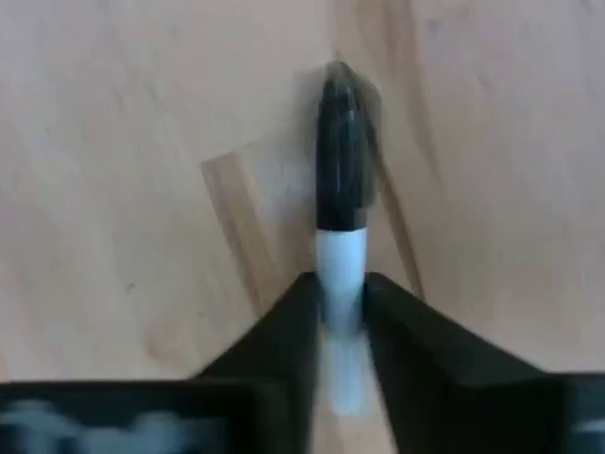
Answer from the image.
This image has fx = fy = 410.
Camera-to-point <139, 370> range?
That's 11.6 centimetres.
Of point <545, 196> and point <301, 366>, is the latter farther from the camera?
nope
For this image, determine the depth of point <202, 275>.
10.8 centimetres, roughly.
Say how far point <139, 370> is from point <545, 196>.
Approximately 11.4 centimetres.
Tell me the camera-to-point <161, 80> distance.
10.0 centimetres, roughly.
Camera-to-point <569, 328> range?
Looks like 9.4 centimetres.
